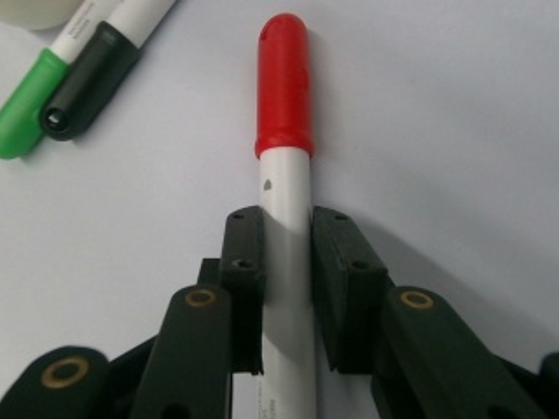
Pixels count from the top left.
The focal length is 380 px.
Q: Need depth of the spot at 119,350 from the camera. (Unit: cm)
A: around 12.8 centimeters
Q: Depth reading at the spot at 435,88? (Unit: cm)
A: around 11.5 centimeters
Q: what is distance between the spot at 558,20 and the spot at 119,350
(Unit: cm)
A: around 16.7 centimeters
